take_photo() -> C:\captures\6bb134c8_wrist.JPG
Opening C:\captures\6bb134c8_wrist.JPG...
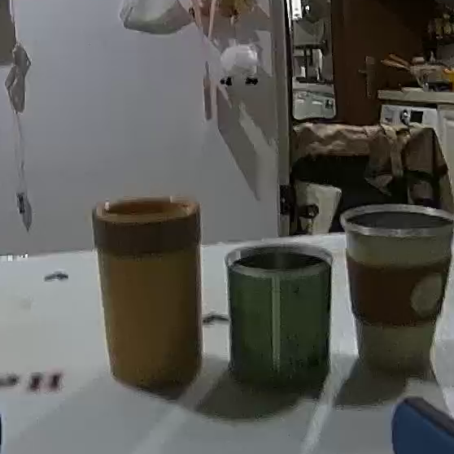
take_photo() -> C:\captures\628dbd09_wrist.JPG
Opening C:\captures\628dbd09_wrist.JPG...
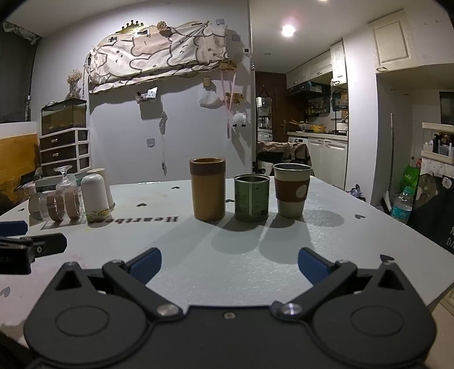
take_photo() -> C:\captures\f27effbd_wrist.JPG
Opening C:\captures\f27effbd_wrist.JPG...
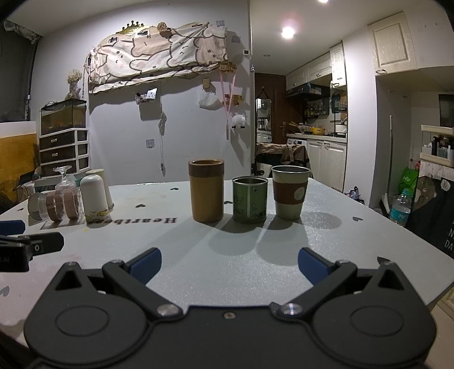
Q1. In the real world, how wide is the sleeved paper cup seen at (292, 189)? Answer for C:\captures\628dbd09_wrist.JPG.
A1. Something like 69 mm.

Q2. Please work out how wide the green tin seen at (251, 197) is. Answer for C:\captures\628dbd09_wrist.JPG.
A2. Roughly 69 mm.

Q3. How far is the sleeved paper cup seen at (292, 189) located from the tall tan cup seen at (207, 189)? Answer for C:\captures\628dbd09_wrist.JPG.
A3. ~166 mm

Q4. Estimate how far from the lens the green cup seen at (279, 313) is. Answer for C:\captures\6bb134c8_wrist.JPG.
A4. I'd estimate 383 mm.

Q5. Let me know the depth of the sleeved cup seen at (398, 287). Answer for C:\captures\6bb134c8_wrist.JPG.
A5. Roughly 385 mm from the viewpoint.

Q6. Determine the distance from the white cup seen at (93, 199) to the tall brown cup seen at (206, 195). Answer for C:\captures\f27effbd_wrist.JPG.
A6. That's roughly 270 mm.

